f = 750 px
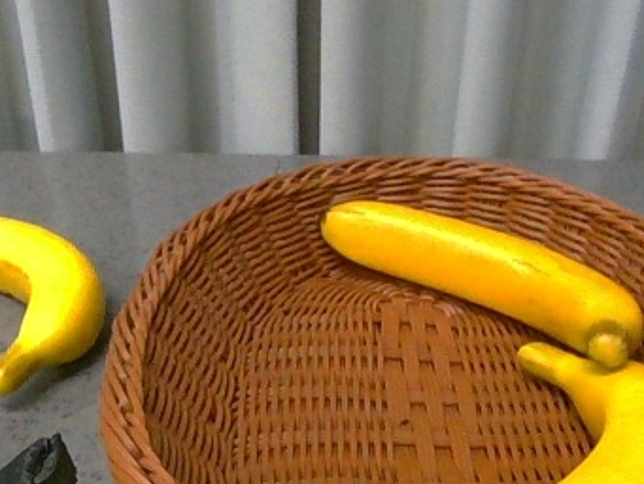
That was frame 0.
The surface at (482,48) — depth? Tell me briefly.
Its depth is about 62 cm.
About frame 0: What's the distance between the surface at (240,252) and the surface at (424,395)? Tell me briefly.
They're about 12 cm apart.
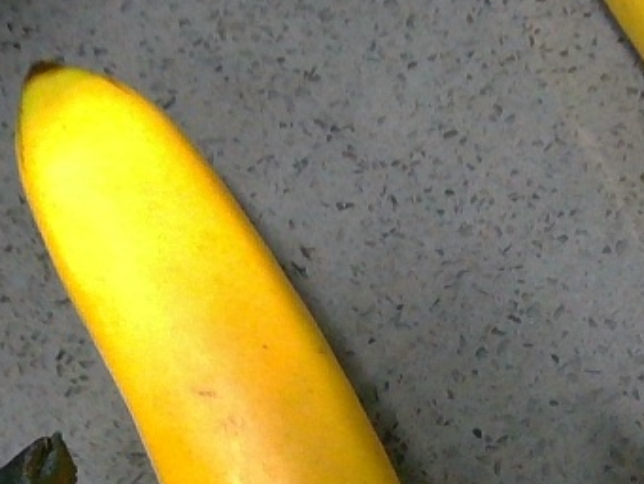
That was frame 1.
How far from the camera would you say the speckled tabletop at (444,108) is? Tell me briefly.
Close to 17 cm.
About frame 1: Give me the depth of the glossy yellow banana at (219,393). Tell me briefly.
Its depth is about 11 cm.
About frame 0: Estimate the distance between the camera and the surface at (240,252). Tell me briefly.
Looks like 40 cm.
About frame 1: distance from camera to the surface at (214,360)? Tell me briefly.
It's 11 cm away.
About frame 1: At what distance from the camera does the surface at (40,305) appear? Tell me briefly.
Roughly 14 cm from the viewpoint.
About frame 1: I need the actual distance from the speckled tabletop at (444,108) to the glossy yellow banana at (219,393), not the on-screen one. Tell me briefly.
Looks like 9 cm.
